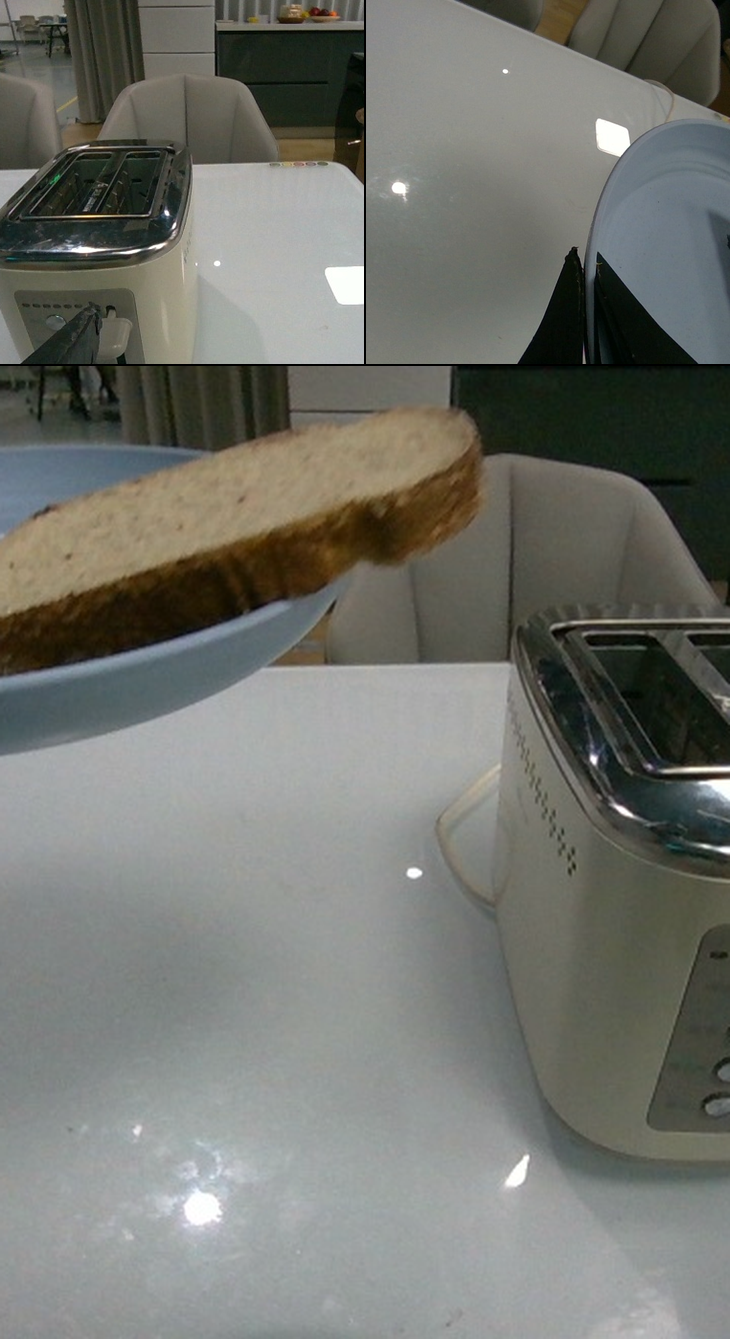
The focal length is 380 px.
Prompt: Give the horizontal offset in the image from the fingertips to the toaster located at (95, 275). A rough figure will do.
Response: Left 9 cm

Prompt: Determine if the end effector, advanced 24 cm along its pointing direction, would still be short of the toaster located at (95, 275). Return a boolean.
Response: False

